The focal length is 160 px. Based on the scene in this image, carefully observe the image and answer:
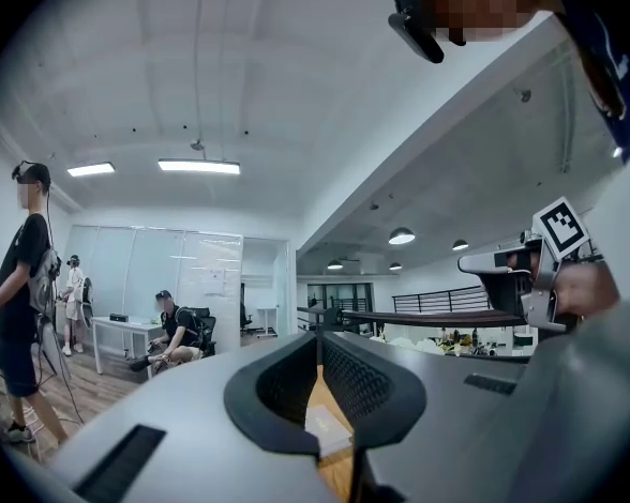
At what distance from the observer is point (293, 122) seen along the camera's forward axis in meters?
2.138

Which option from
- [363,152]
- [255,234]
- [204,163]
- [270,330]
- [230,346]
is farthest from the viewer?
[270,330]

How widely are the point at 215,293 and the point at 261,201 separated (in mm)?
2056

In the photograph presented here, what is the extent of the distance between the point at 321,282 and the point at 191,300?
4881 millimetres

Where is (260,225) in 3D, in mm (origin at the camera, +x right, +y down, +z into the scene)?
(-1096, -537, 3179)

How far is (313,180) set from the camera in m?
2.739

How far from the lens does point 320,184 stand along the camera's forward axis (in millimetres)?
2384

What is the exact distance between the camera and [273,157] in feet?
9.043

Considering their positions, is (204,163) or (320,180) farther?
(320,180)

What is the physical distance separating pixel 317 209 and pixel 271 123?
1.563m

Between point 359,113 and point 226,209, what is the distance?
2818mm

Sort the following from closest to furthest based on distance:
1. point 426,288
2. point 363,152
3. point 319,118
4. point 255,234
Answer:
point 363,152 < point 319,118 < point 255,234 < point 426,288

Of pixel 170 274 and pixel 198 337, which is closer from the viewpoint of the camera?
pixel 198 337

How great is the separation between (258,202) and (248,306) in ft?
12.105

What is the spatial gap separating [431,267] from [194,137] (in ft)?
27.208

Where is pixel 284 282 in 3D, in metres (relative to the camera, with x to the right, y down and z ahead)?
(-0.612, 0.610, 3.165)

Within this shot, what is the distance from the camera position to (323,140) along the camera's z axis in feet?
7.786

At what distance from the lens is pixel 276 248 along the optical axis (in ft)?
11.591

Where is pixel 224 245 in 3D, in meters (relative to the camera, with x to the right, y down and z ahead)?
(-1.694, -0.120, 2.815)

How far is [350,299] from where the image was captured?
702.0 cm

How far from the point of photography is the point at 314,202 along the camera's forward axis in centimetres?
261.8

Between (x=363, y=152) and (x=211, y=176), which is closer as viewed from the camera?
(x=363, y=152)

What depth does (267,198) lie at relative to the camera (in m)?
3.375
